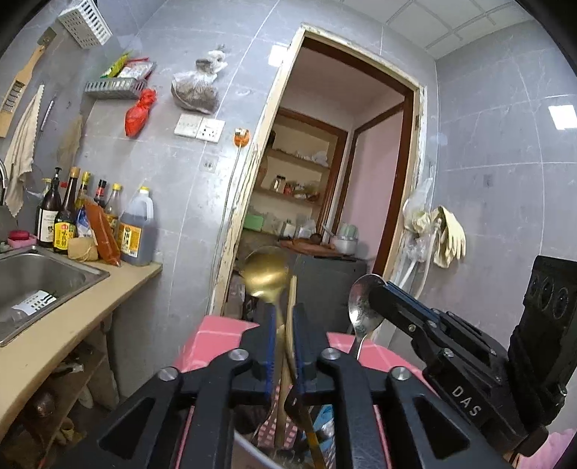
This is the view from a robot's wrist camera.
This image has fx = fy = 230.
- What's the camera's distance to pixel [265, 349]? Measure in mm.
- 80 mm
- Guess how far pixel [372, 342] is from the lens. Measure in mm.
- 496 mm
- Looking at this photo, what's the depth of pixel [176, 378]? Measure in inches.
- 2.4 in
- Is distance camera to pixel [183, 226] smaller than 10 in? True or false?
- False
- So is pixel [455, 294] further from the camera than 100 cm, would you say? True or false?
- False
